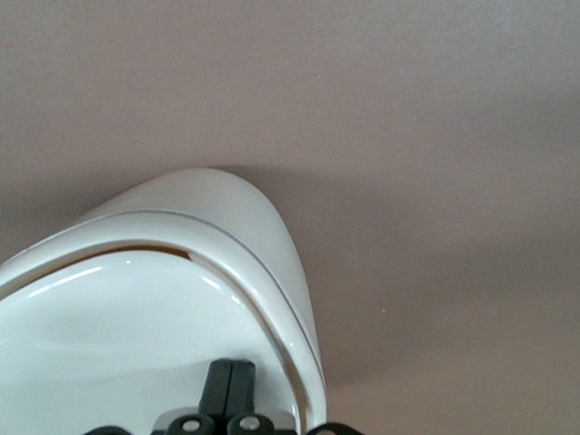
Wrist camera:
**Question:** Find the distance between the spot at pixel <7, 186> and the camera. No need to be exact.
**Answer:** ~0.26 metres

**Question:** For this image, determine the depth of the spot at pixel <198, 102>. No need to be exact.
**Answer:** ~0.25 metres

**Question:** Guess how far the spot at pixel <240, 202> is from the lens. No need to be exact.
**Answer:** ~0.21 metres

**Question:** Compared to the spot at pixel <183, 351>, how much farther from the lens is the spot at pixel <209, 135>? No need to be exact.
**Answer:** ~0.11 metres

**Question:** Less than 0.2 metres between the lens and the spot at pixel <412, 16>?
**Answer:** no

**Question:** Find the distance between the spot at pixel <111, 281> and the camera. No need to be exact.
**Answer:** ~0.13 metres

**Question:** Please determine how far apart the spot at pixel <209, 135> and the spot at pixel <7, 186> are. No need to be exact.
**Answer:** ~0.12 metres

